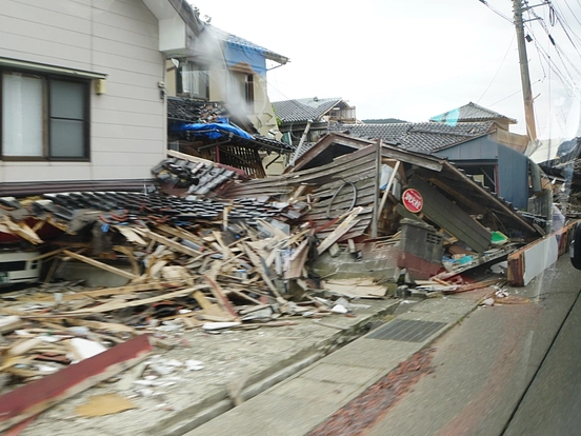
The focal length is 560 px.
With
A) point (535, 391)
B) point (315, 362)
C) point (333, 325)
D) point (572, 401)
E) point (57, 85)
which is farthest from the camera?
point (57, 85)

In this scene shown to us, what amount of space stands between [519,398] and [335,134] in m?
8.47

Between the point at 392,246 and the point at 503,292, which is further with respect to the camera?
the point at 392,246

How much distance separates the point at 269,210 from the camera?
37.2 feet

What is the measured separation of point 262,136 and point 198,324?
10088 millimetres

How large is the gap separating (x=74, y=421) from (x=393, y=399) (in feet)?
9.20

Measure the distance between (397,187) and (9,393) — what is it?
27.4ft

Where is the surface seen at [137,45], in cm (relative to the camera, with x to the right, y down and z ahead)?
(-309, -347, 1113)

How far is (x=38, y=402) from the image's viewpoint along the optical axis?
4.50m

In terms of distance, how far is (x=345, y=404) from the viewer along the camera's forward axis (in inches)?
200

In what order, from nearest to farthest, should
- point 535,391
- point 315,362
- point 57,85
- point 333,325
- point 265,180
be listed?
point 535,391 → point 315,362 → point 333,325 → point 57,85 → point 265,180

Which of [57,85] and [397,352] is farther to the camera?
[57,85]

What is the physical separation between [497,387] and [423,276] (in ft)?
19.7

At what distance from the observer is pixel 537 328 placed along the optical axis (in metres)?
5.08

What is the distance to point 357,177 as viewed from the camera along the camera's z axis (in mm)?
10998

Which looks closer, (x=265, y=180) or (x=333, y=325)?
(x=333, y=325)

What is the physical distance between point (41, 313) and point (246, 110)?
10.2 meters

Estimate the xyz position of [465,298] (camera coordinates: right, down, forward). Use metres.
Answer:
(2.96, 1.36, 9.64)

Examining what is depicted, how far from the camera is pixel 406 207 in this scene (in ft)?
36.8

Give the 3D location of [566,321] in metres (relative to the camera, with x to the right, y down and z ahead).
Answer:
(1.98, 0.74, 4.12)

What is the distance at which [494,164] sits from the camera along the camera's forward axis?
424 inches

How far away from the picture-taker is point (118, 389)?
5.17 metres

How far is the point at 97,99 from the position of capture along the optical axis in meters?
10.5
